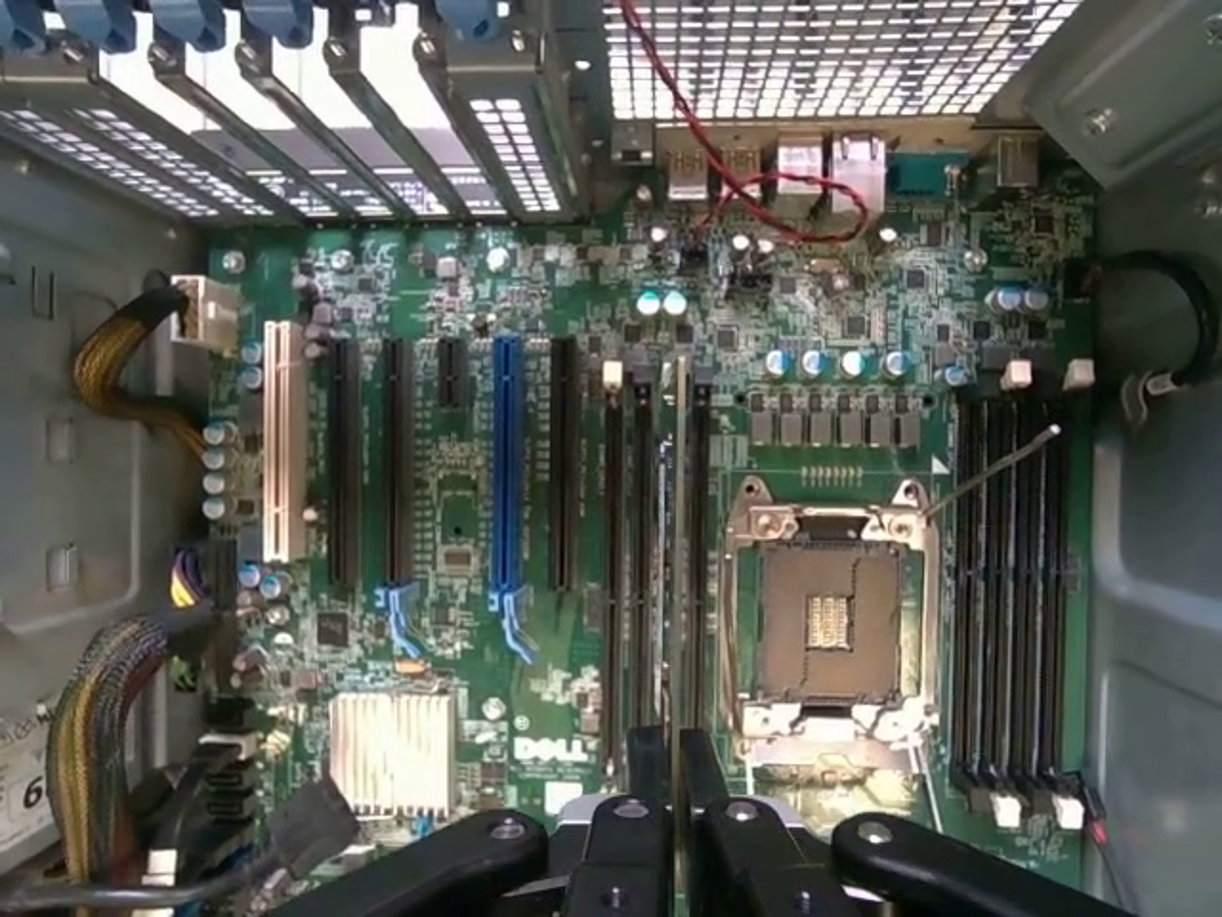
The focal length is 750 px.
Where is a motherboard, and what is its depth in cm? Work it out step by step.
Position in the image: (554, 488)
Edges: (204, 505), (1088, 521)
Apparent size = √((1088 − 204)² + (521 − 505)²) = 884 px
True size ≈ 31.8 cm
Distance from the camera = focal length × true size / apparent size = 750 × 31.8 / 884 = 27.0 cm
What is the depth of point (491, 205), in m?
0.261
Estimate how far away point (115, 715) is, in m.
0.205
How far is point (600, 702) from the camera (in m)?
0.277
